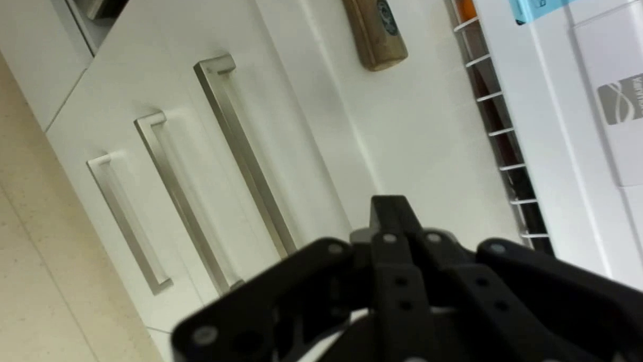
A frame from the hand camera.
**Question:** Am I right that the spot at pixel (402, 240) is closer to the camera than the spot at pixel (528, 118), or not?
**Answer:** yes

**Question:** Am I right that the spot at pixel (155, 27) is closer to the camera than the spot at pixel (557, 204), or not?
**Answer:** no

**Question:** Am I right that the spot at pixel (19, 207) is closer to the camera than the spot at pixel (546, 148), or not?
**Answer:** no

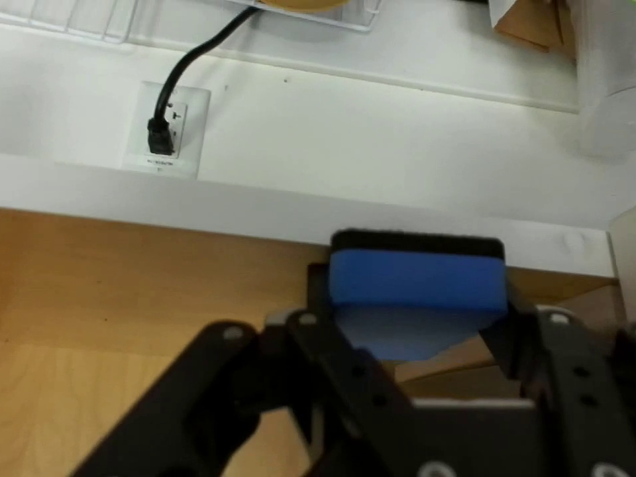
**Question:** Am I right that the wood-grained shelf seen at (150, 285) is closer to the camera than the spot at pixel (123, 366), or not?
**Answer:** yes

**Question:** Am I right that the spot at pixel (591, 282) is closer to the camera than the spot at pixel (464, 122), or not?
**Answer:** yes

